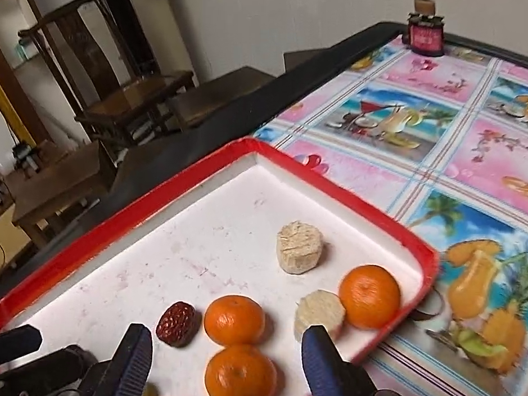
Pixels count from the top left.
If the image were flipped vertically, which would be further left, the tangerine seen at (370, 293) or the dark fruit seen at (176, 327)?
The dark fruit

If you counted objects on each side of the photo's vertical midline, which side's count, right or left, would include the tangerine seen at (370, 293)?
Right

